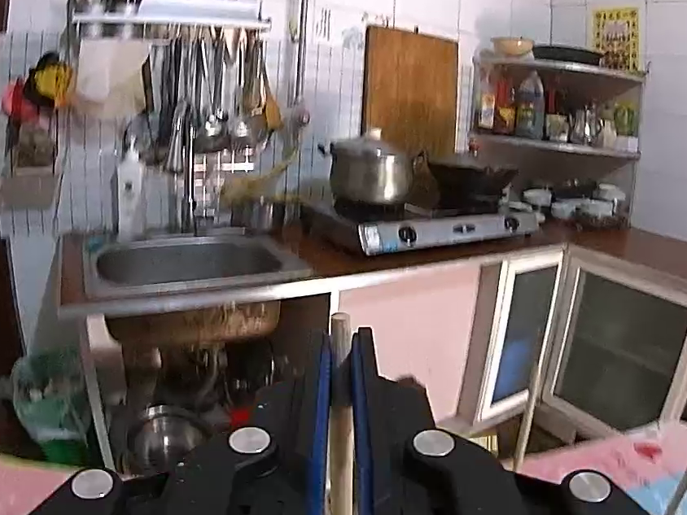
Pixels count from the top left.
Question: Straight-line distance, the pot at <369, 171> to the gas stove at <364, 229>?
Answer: 0.192 m.

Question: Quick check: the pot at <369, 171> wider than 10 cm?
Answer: Yep.

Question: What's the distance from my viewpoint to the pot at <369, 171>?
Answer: 1.382 m.

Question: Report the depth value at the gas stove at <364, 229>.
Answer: 1.276 m.

